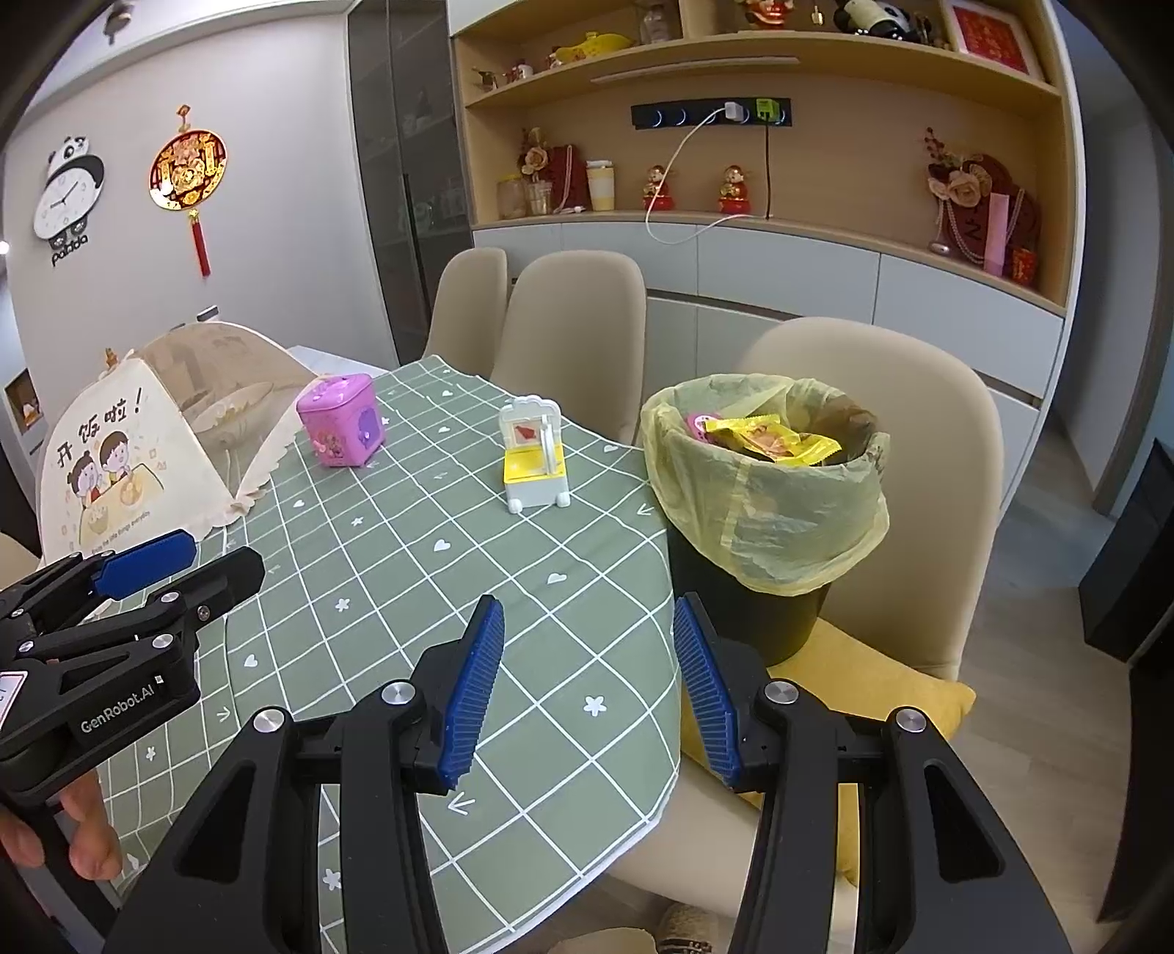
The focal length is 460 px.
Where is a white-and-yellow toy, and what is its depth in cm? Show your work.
Location: (533, 456)
Edge pixels: (526, 396), (538, 505)
Size in the image = sqrt((538 - 526)^2 + (505 - 396)^2) = 110 px
Actual size: about 9.8 cm
Depth = focal length * actual size / size in the image = 460 * 9.8 / 110 = 41.0 cm
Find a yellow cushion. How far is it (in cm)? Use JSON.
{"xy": [874, 698], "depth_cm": 40.2}
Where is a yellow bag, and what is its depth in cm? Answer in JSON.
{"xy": [764, 507], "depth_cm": 31.2}
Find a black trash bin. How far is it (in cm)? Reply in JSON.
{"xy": [742, 610], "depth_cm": 39.9}
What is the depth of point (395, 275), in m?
1.76
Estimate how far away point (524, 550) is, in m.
0.36
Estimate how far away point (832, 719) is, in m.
0.07
